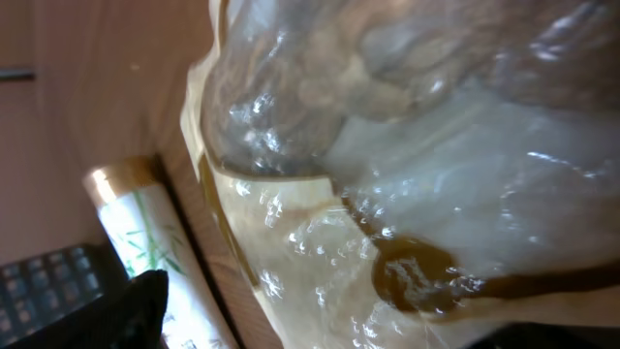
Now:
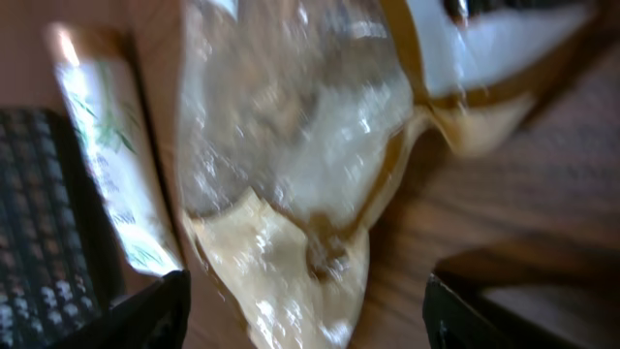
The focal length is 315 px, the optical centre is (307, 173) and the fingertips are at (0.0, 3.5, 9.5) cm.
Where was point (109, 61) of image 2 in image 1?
[144, 188]
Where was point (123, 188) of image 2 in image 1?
[178, 315]
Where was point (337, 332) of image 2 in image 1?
out of view
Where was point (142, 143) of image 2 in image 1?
[190, 261]
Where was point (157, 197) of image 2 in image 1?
[216, 316]
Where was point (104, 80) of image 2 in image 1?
[141, 209]
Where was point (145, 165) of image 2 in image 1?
[197, 283]
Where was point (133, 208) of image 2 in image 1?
[193, 335]
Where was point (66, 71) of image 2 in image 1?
[103, 208]
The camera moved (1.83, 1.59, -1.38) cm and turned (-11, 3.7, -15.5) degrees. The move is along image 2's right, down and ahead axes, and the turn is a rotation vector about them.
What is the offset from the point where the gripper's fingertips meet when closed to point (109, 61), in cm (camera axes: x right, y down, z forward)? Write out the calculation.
Match in image 1: (144, 188)
Lens distortion: small
Without the rotation = (144, 188) rotated by (11, -3.7, 15.5) degrees = (124, 77)
Disparity in y = 77 − 61 = 16 px
Pixels from centre = 77 − 173 = -96 px
Depth = (focal length × move down − pixels from centre × move ahead) ÷ disparity = (315 × 1.59 − (-96) × (-1.38)) ÷ 16 = (500.85 − 132.48) ÷ 16 = 368.37 ÷ 16 = 23.0 cm
Right of the camera = (x − centre x) × depth ÷ focal length = (109 − 307) × 23.0 ÷ 315 = -14.5 cm
Down from the camera = (y − centre y) × depth ÷ focal length = (61 − 173) × 23.0 ÷ 315 = -8.2 cm
From the fingertips = (right, down, depth) − fingertips = (-14.5, -8.2, 23.0) − (0.0, 3.5, 9.5) = (-14.5, -11.7, 13.5) cm
If I closed now, would that point be between the fingertips? no
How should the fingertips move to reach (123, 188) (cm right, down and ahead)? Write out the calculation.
Match in image 1: (178, 315)
Lens distortion: small
Without the rotation = (178, 315) rotated by (11, -3.7, 15.5) degrees = (137, 211)
Disparity in y = 211 − 188 = 23 px
Pixels from centre = 211 − 173 = 38 px
Depth = (focal length × move down − pixels from centre × move ahead) ÷ disparity = (315 × 1.59 − 38 × (-1.38)) ÷ 23 = (500.85 − (-52.44)) ÷ 23 = 553.29 ÷ 23 = 24.1 cm
Right of the camera = (x − centre x) × depth ÷ focal length = (123 − 307) × 24.1 ÷ 315 = -14.1 cm
Down from the camera = (y − centre y) × depth ÷ focal length = (188 − 173) × 24.1 ÷ 315 = 1.1 cm
From the fingertips = (right, down, depth) − fingertips = (-14.1, 1.1, 24.1) − (0.0, 3.5, 9.5) = (-14.1, -2.4, 14.6) cm
If I closed now, would that point be between the fingertips? no
